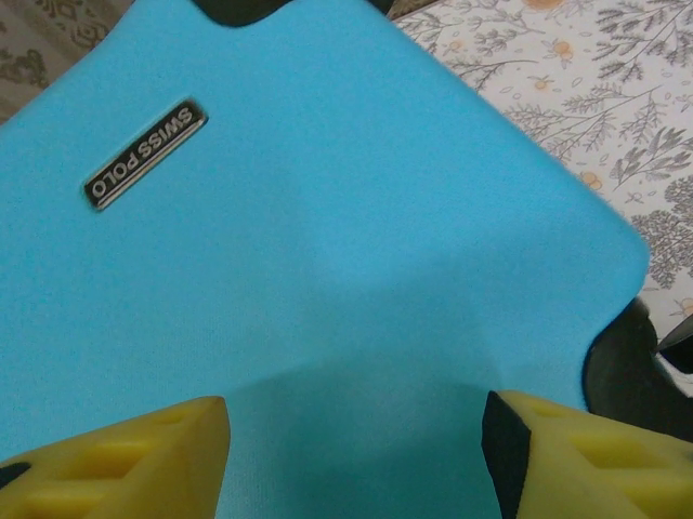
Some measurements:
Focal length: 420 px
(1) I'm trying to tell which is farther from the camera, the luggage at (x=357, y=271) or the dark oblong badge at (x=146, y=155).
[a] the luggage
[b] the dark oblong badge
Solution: b
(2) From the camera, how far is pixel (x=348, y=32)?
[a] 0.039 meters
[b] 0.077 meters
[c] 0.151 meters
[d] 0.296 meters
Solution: c
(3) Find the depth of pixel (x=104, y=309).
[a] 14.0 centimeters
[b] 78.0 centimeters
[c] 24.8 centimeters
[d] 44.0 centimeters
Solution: a
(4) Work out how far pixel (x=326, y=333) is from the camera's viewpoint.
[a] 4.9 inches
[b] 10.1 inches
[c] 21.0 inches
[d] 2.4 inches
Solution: a
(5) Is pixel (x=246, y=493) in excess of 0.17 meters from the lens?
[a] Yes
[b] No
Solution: b
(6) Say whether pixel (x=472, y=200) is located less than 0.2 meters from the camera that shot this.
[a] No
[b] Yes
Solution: b
